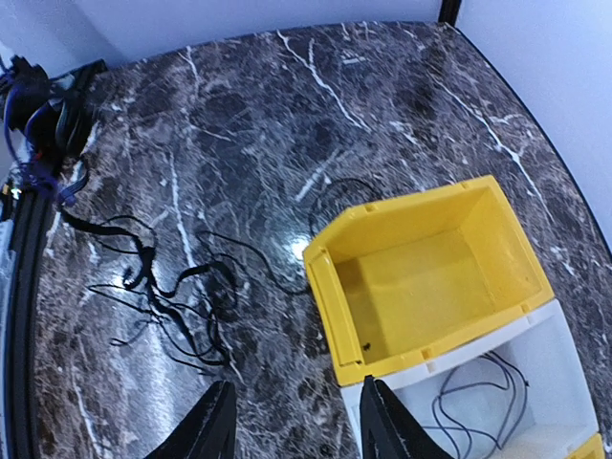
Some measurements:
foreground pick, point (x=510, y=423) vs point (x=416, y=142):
point (x=510, y=423)
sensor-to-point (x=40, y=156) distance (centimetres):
38.1
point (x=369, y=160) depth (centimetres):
36.1
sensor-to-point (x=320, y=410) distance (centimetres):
24.5
